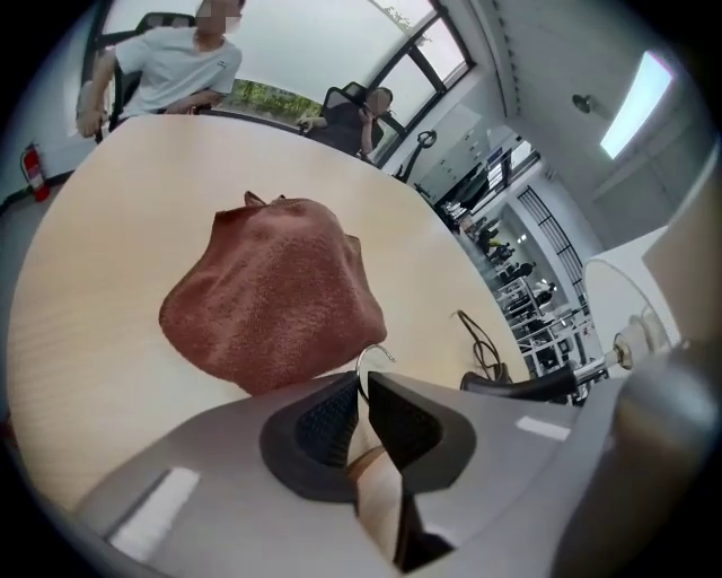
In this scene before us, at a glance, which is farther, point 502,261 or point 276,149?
point 502,261

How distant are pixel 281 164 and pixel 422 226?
367 mm

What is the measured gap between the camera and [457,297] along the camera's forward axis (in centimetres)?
31.8

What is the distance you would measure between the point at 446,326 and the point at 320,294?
0.681ft

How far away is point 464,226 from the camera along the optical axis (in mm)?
5077

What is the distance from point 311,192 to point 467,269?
1.781ft

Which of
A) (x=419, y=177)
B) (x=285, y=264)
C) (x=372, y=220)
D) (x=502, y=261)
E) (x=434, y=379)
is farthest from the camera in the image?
(x=502, y=261)

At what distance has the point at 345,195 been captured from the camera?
0.846ft

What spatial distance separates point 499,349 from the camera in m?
0.35

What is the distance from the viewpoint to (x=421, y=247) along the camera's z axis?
0.33 m

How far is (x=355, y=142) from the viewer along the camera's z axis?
1142 mm

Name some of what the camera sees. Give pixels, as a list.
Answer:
- rust-red cloth (270, 299)

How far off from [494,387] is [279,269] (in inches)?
10.85

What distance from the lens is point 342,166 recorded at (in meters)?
0.34

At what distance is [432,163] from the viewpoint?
1738 mm

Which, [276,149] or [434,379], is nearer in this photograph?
[434,379]

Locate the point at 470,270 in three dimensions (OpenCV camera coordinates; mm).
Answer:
(410, -67, 558)

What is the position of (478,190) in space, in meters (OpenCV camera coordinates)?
(2.346, -1.937, 2.655)
